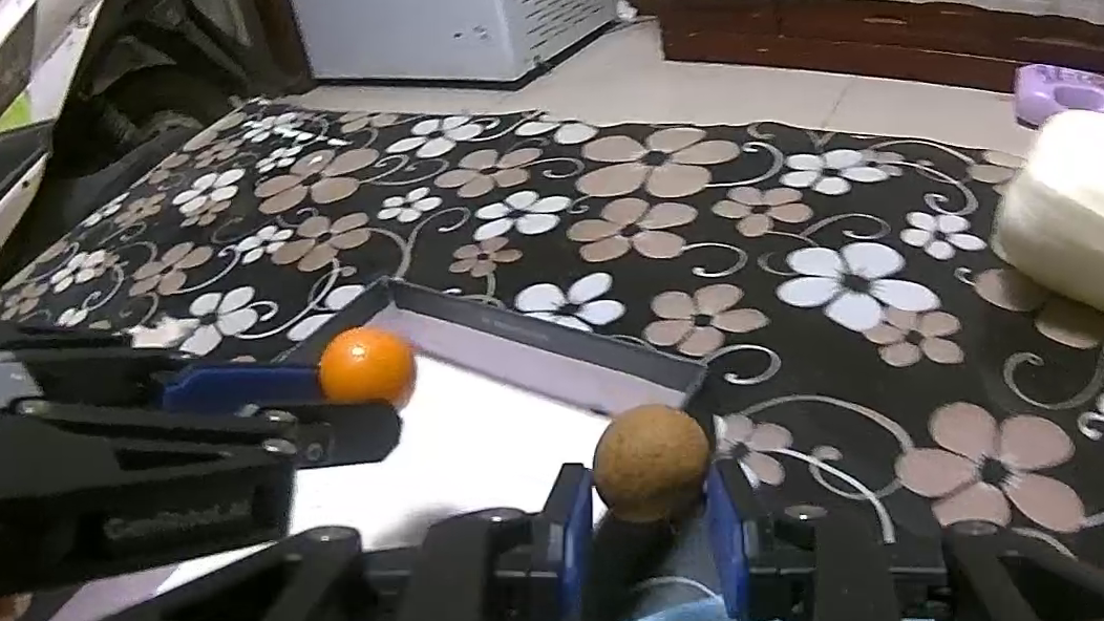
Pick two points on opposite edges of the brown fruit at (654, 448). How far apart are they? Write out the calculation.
Real size ≈ 2.2 cm
Endpoints: (633, 522), (667, 407)
Size in pixels = √((667 − 633)² + (522 − 407)²) = 120 px
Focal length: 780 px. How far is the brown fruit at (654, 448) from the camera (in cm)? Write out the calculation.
Depth = focal length × real size / size in pixels = 780 × 2.2 / 120 = 14.3 cm
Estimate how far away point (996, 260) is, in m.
0.370
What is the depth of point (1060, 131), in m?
0.310
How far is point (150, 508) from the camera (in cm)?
11.8
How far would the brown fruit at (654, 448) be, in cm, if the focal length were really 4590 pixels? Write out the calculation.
Depth = focal length × real size / size in pixels = 4590 × 2.2 / 120 = 84.2 cm
